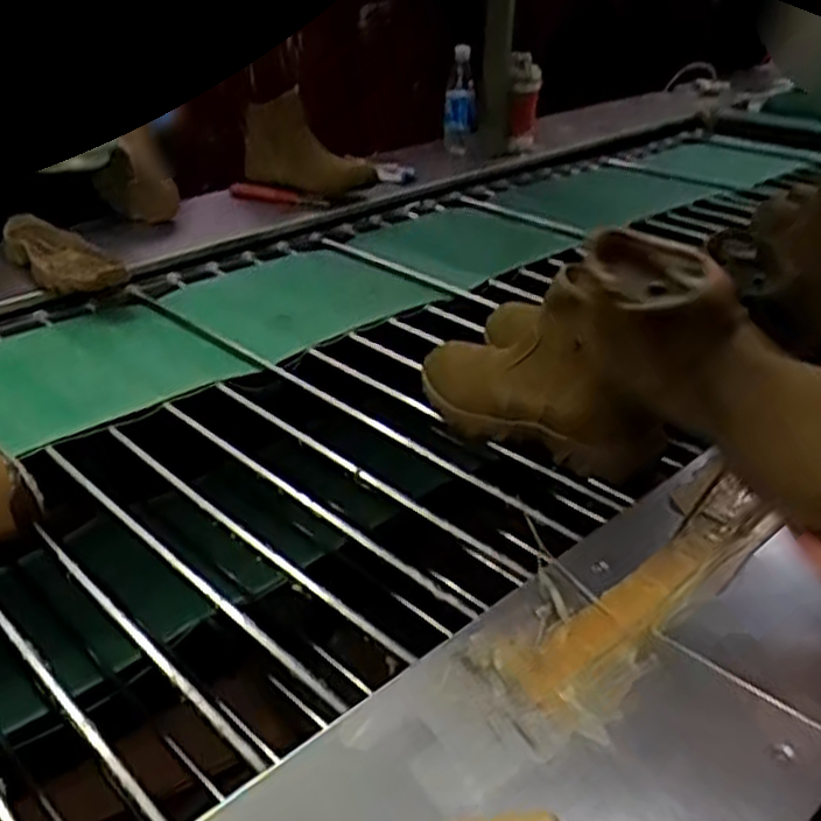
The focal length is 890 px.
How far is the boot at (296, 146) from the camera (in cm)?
156.5
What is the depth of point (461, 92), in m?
1.755
